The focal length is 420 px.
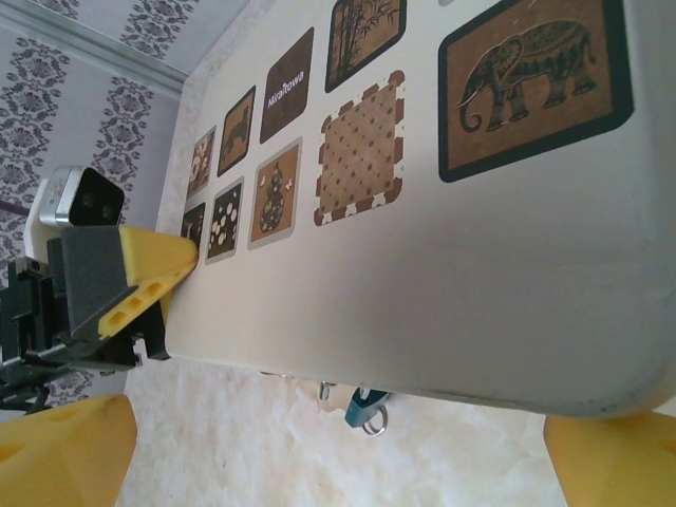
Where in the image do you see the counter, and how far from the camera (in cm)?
(264, 444), 29.1 cm

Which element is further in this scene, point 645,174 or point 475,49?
point 475,49

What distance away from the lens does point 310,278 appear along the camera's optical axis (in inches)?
5.19

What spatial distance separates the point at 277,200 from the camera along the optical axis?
0.527ft

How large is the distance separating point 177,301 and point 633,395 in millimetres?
223

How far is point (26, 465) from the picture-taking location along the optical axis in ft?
0.208

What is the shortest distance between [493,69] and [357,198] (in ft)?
0.156

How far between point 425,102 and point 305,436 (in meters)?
0.217

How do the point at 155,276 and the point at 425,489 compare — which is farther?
the point at 155,276

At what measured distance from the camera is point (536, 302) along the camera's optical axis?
73 millimetres

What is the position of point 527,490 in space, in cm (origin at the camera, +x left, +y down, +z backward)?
(-6.8, 8.4, -14.8)

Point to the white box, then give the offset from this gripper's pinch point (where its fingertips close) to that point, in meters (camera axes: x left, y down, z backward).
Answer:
(496, 275), offset (-0.030, -0.032, 0.014)

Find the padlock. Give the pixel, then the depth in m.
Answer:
(365, 406), 0.199 m

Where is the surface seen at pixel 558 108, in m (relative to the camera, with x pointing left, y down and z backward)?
(-0.041, -0.028, -0.076)

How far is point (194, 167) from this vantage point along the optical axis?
259 millimetres

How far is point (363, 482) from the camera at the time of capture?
0.211 m

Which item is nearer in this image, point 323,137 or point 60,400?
point 323,137

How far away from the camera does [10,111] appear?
0.629m

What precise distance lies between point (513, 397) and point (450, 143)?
0.183 ft

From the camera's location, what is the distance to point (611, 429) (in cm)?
7.5
